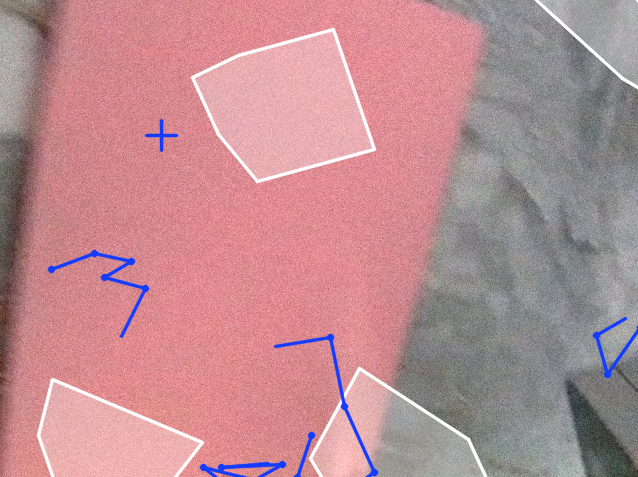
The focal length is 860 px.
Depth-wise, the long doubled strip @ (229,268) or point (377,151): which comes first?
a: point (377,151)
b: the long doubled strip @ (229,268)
b

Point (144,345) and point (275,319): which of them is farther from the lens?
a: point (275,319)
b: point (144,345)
a

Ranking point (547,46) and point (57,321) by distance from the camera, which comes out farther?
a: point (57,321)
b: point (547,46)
b

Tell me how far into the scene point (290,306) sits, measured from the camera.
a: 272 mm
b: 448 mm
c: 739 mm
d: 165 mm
d

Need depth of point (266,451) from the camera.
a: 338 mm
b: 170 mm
b

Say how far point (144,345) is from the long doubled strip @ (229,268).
21 mm.

